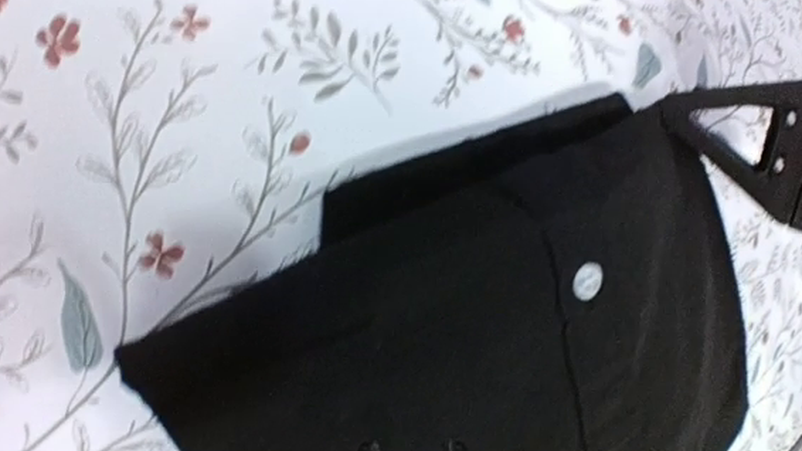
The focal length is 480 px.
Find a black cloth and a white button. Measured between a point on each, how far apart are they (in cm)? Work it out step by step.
Black cloth: pixel (434, 325), depth ≈ 14.8 cm
White button: pixel (588, 280), depth ≈ 17.0 cm
Gap across the image ≈ 5.9 cm
Depth gap = 17.0 − 14.8 = 2.2 cm
Total distance = √(gap across the image² + depth gap²) = √(5.9² + 2.2²) = 6.3 cm
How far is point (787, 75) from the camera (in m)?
0.321
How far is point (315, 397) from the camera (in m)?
0.135
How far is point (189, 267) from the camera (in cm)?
13.9
